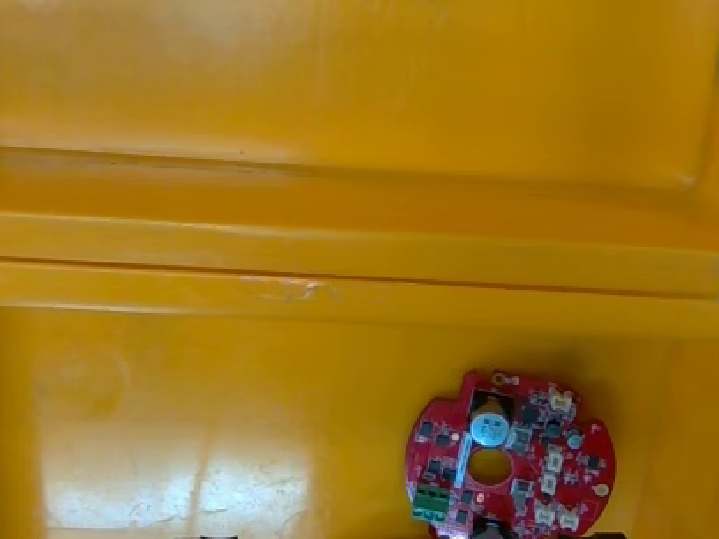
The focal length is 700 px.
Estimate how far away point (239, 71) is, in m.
0.259
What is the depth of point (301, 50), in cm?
25.8
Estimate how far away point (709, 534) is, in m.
0.267
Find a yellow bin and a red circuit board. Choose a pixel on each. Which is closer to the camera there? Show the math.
Yellow bin: pixel (216, 18), depth ≈ 25.3 cm
Red circuit board: pixel (543, 426), depth ≈ 29.3 cm
Compare the depths: 25.3 < 29.3
Closer: yellow bin
